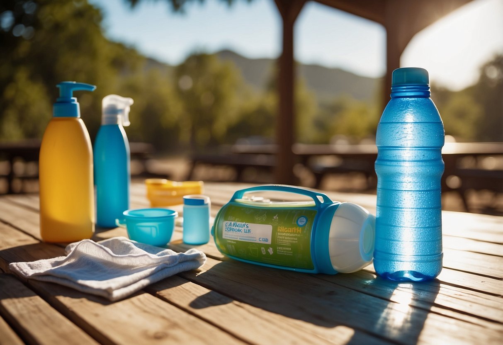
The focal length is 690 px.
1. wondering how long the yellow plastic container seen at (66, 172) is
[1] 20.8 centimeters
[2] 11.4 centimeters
1
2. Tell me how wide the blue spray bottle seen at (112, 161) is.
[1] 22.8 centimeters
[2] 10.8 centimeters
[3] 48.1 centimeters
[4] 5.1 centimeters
4
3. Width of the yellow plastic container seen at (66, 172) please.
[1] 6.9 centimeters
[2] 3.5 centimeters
1
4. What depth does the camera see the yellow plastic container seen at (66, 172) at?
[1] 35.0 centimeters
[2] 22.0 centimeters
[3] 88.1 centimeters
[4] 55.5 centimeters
3
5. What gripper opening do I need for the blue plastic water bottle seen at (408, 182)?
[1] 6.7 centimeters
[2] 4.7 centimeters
1
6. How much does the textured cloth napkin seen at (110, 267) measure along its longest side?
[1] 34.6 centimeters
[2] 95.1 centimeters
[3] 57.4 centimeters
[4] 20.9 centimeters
4
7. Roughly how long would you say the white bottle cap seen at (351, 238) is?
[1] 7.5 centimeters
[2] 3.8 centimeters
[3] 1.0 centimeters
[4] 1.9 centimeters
1
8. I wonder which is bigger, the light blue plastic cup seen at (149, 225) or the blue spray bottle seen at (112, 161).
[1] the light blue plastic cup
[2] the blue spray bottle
2
